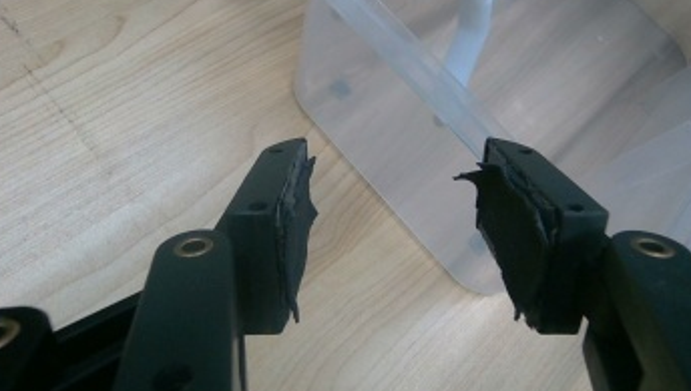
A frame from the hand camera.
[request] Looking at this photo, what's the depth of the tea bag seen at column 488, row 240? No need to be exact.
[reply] I don't see any tea bag in this image.
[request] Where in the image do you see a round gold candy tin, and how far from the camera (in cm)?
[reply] This image doesn't seem to have a round gold candy tin in it.
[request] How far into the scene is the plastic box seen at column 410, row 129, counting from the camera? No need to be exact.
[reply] The camera is 19cm from the plastic box seen at column 410, row 129.
